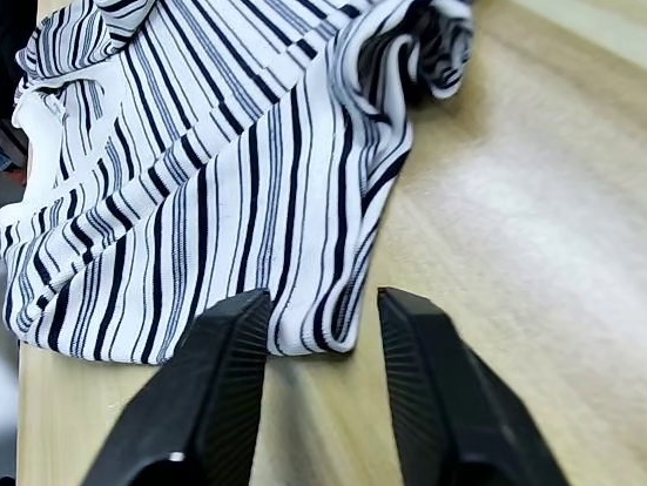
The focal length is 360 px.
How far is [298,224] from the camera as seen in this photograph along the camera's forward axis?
108 mm

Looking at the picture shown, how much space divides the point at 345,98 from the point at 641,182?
0.241 ft

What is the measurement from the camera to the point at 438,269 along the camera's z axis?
3.60 inches

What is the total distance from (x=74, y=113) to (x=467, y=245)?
25.6 centimetres

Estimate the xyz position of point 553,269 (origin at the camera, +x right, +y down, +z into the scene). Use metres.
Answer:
(0.050, 0.006, 0.077)

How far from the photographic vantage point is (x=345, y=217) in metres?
0.102

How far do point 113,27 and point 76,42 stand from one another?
47 millimetres

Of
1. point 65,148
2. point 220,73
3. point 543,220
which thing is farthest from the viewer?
point 65,148

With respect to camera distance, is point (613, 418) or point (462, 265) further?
point (462, 265)

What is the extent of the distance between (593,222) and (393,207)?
0.047 m

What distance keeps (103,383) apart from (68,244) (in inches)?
2.32

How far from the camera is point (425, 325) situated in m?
0.073

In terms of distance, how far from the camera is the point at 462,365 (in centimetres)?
6.2

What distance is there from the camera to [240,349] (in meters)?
0.070

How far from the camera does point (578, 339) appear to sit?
0.225 feet

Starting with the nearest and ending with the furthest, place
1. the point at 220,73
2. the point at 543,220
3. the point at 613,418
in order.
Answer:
the point at 613,418
the point at 543,220
the point at 220,73

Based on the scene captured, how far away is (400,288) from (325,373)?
32mm

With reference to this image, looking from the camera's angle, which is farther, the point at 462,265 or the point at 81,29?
the point at 81,29

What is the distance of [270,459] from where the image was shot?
9.5cm

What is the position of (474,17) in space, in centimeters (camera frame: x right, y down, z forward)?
(4.6, -6.8, 11.3)

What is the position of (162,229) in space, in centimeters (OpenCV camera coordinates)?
(-5.9, -0.5, 13.3)

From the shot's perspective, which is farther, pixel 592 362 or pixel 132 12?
pixel 132 12

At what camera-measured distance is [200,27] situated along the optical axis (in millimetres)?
199
